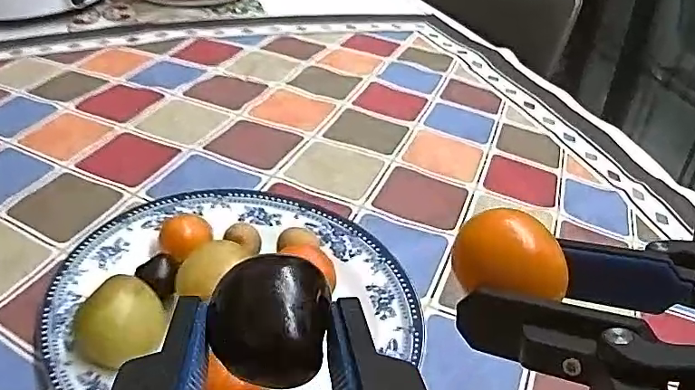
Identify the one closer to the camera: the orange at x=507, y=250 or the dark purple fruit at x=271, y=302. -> The dark purple fruit.
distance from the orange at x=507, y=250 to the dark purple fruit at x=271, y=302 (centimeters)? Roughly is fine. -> Around 7 centimeters.
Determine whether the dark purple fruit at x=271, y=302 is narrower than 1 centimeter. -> No.
